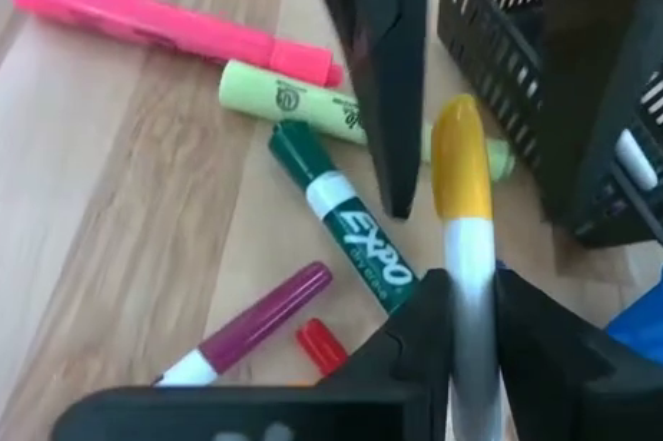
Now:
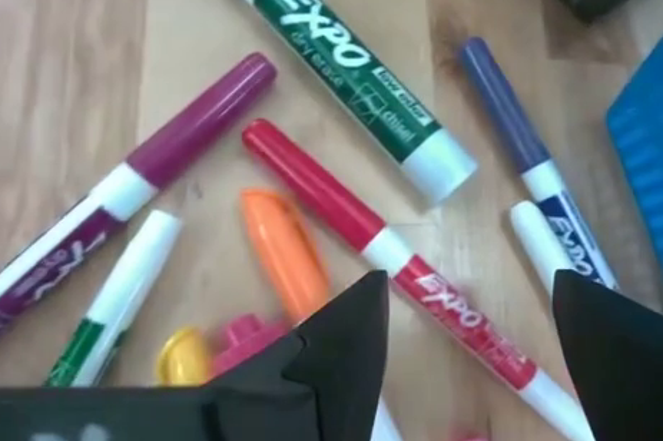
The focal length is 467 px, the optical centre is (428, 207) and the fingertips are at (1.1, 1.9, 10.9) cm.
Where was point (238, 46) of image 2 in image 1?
[303, 248]
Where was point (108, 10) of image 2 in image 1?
[204, 210]
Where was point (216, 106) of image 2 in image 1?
[278, 307]
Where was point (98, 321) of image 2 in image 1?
out of view
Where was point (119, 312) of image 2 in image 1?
out of view
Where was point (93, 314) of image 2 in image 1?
out of view
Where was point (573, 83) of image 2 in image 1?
[574, 296]
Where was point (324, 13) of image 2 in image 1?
[379, 236]
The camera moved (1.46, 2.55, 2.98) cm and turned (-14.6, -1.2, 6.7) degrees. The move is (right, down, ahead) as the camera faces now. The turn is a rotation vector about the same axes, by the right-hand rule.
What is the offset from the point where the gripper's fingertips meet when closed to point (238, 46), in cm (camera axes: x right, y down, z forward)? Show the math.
Same point in image 1: (303, 248)
Lens distortion: small
Corrected for the turn = (303, 248) rotated by (14.6, 1.2, -6.7) degrees = (311, 142)
Shift in y = 142 - 46 = 96 px
Pixels from centre = 142 - 207 = -65 px
Depth = (focal length × move down - pixels from centre × move ahead) / shift = (467 × 2.55 - (-65) × 2.98) / 96 = (1190.85 - (-193.7)) / 96 = 1384.55 / 96 = 14.4 cm
Right of the camera = (x - centre x) × depth / focal length = (238 - 428) × 14.4 / 467 = -5.9 cm
Down from the camera = (y - centre y) × depth / focal length = (46 - 207) × 14.4 / 467 = -5.0 cm
Offset = (right, down, depth) - fingertips = (-5.9, -5.0, 14.4) - (1.1, 1.9, 10.9) = (-7.0, -6.9, 3.5) cm
Is that point where the fingertips would close? no
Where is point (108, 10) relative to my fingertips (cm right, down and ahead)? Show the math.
Same point in image 1: (204, 210)
Lens distortion: small
Corrected for the turn = (204, 210) rotated by (14.6, 1.2, -6.7) degrees = (206, 116)
Shift in y = 116 - 10 = 106 px
Pixels from centre = 116 - 207 = -91 px
Depth = (focal length × move down - pixels from centre × move ahead) / shift = (467 × 2.55 - (-91) × 2.98) / 106 = (1190.85 - (-271.18)) / 106 = 1462.03 / 106 = 13.8 cm
Right of the camera ≈ -9.6 cm
Down from the camera ≈ -5.9 cm
Offset = (right, down, depth) - fingertips = (-9.6, -5.9, 13.8) - (1.1, 1.9, 10.9) = (-10.7, -7.8, 2.9) cm
Is that point where the fingertips would close? no
